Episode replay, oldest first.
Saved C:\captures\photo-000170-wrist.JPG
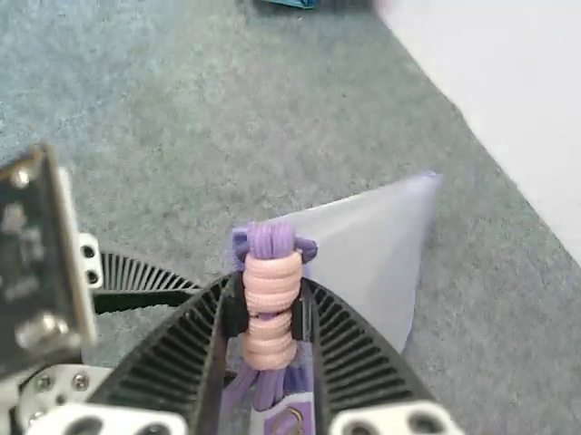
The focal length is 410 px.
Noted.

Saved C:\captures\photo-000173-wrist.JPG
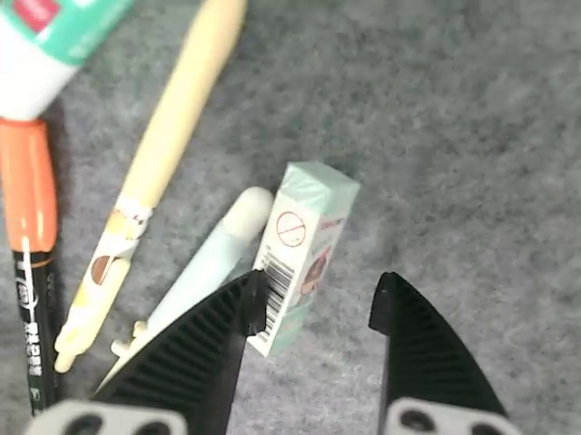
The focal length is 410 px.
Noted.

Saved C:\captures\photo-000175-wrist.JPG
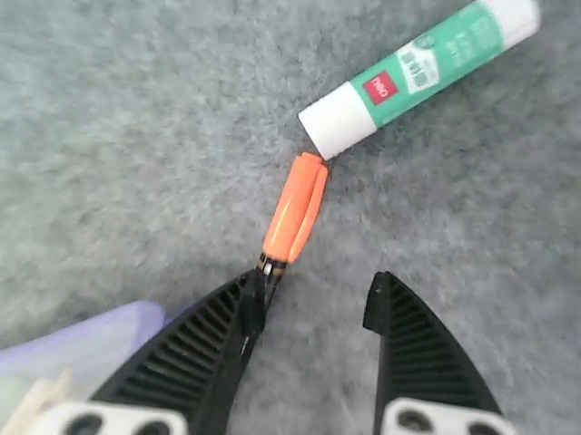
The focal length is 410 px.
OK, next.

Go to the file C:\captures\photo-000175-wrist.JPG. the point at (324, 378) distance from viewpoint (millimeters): 170
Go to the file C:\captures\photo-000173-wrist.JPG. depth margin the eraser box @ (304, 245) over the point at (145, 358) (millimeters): 22
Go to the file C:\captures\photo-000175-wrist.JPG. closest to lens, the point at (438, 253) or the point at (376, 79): point at (376, 79)
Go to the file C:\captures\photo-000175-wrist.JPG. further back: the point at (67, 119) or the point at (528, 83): point at (67, 119)
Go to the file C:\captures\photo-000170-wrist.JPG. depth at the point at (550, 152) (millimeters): 412
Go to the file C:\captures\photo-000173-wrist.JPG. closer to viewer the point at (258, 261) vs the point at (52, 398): point at (258, 261)
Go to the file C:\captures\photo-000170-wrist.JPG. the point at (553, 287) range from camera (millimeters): 397
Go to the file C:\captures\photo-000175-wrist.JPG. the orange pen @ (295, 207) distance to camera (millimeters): 155
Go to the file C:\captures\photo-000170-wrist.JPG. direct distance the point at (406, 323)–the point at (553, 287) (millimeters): 172
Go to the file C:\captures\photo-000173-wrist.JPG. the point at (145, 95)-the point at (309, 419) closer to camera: point at (145, 95)
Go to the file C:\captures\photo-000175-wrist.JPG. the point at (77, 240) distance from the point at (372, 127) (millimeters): 133
